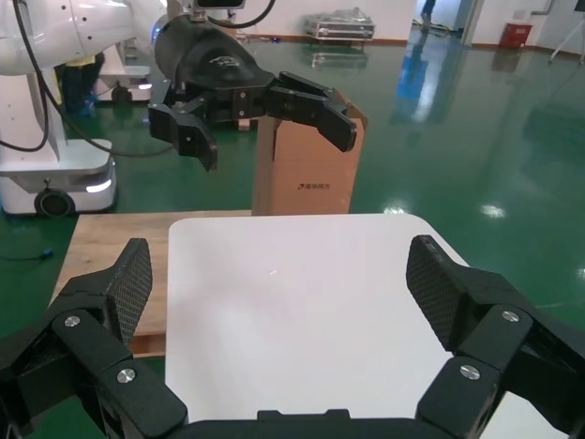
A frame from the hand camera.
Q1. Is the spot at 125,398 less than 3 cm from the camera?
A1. no

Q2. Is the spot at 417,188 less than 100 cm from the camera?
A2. no

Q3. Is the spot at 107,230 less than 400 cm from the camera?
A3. yes

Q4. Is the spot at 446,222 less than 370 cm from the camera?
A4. yes

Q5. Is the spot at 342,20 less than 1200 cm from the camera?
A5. yes

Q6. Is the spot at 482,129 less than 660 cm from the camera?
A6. yes

